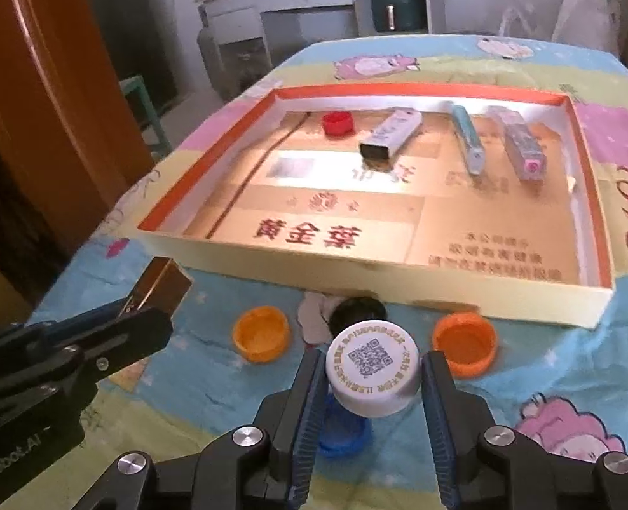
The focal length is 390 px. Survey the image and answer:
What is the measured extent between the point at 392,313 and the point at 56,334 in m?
0.17

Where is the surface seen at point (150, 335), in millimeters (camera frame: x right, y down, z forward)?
(-68, 32, 149)

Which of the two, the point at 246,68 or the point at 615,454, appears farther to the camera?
the point at 246,68

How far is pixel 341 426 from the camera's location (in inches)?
6.51

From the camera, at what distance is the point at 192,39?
8.053 feet

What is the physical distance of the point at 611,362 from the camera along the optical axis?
5.78 inches

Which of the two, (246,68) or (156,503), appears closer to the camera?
(156,503)

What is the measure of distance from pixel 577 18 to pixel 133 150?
1440mm

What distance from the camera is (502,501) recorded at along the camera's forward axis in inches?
2.26

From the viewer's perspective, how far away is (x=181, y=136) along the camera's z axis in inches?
86.78

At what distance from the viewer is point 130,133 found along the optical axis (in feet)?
1.25

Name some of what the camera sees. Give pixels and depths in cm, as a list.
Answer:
- white bottle cap (374, 375): 11.3 cm
- blue cap (342, 434): 16.1 cm

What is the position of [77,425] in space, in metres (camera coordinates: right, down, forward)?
(-0.074, 0.050, 0.096)

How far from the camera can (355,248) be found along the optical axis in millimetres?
244

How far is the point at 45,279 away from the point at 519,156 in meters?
0.42

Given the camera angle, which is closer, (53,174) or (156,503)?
(156,503)

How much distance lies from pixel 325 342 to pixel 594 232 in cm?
16.4

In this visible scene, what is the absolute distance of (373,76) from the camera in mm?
461
